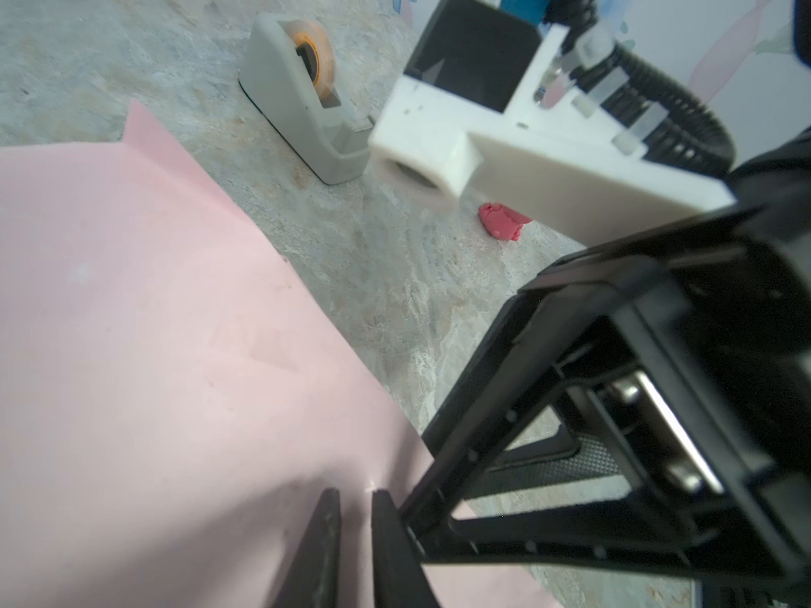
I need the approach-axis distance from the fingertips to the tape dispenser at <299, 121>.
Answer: 8.9in
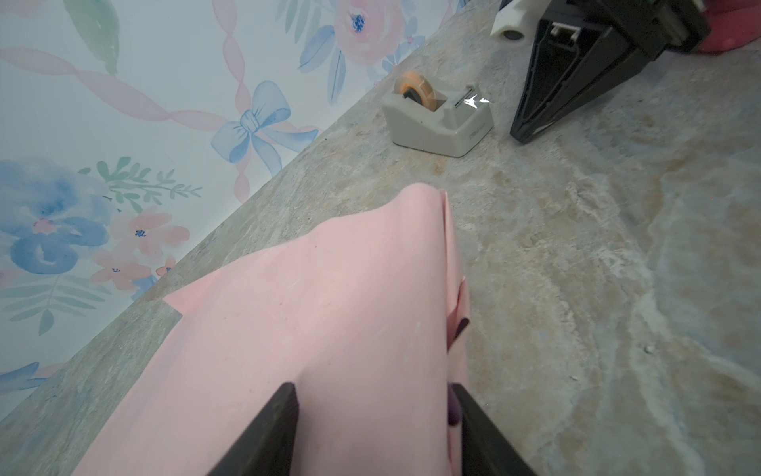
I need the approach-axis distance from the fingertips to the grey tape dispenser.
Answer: 8.5in
